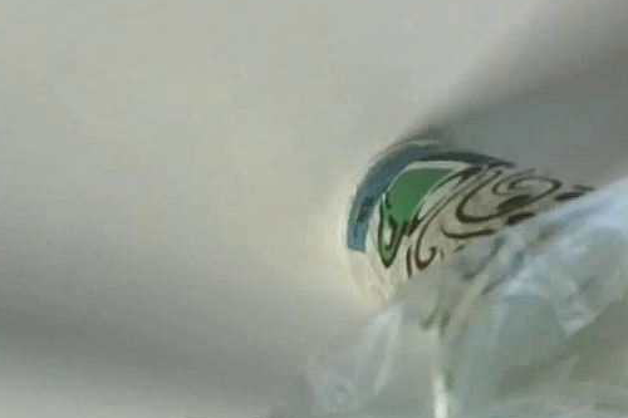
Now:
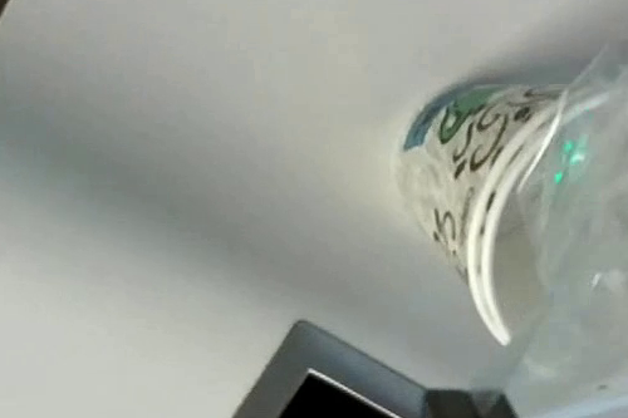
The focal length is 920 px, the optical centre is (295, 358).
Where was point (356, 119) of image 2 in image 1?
[277, 210]
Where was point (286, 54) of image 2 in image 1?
[186, 161]
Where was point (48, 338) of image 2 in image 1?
out of view
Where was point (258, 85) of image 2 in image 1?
[161, 200]
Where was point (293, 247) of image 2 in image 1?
[234, 352]
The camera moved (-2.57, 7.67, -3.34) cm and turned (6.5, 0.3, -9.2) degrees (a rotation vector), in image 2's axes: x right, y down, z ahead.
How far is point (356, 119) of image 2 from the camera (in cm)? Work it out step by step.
Match in image 1: (277, 210)
Lens distortion: small
Corrected for the turn = (277, 210) rotated by (-6.5, -0.3, 9.2) degrees = (288, 314)
Shift in y = 314 - 119 = 195 px
Pixels from centre = 314 - 358 = -44 px
Depth = (focal length * move down - pixels from centre * move ahead) / shift = (920 * 7.67 - (-44) * (-3.34)) / 195 = (7056.4 - 146.96) / 195 = 6909.44 / 195 = 35.4 cm
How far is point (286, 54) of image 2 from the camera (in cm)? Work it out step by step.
Match in image 1: (186, 161)
Lens distortion: small
Corrected for the turn = (186, 161) rotated by (-6.5, -0.3, 9.2) degrees = (207, 253)
Shift in y = 253 - 54 = 199 px
Pixels from centre = 253 - 358 = -105 px
Depth = (focal length * move down - pixels from centre * move ahead) / shift = (920 * 7.67 - (-105) * (-3.34)) / 199 = (7056.4 - 350.7) / 199 = 6705.7 / 199 = 33.7 cm
